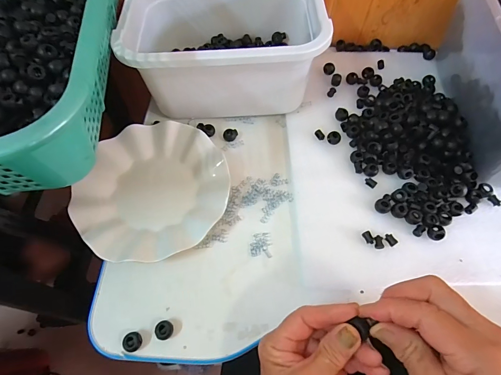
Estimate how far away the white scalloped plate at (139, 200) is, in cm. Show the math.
Edge pixels: (71, 191), (230, 191)
Real size ≈ 19.3 cm
Apparent size = 230 − 71 = 159 px
Focal length ≈ 310 px
Depth = focal length × real size / apparent size = 310 × 19.3 / 159 = 37.6 cm
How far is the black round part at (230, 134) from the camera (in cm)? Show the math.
Edge pixels: (222, 135), (237, 135)
Real size ≈ 2.1 cm
Apparent size = 237 − 222 = 15 px
Depth = focal length × real size / apparent size = 310 × 2.1 / 15 = 43.4 cm
